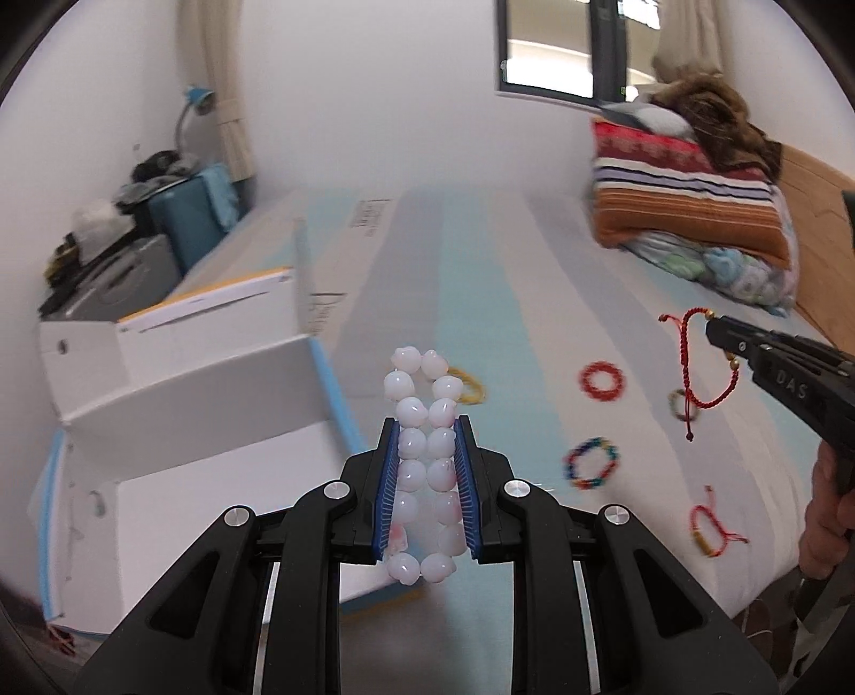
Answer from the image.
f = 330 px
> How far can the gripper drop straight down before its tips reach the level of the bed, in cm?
18.8cm
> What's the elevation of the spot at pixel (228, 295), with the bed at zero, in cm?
8.2cm
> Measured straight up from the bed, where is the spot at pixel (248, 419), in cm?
4.4cm
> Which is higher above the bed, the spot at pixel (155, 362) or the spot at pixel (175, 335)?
the spot at pixel (175, 335)
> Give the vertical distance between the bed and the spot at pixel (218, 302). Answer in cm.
7.8cm
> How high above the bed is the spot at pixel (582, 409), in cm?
0.0cm
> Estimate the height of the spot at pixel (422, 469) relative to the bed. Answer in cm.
19.7cm
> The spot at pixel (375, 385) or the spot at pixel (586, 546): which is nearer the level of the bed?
the spot at pixel (375, 385)
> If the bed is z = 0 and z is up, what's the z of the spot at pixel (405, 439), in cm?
20.1cm
